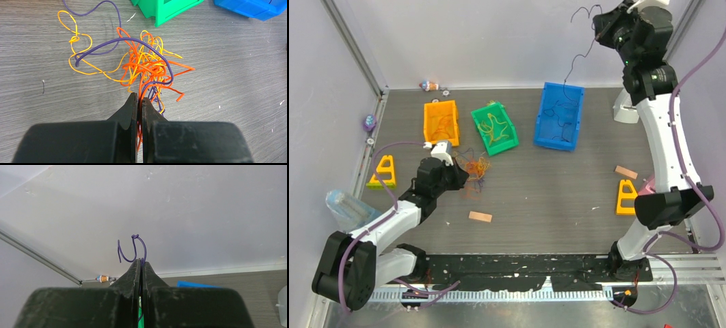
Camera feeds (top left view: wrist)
depth to the grey table at column 220, row 67 ... 30.9 centimetres.
depth separation the spot at pixel column 101, row 148 to the spot at pixel column 109, row 59 ... 18.2 centimetres.
the spot at pixel column 253, row 64 depth estimate ... 35.9 centimetres.
the spot at pixel column 21, row 53 observed depth ... 17.5 centimetres.
Euclidean distance the spot at pixel column 253, row 64 to the grey table at column 220, row 67 ... 12.3 centimetres.
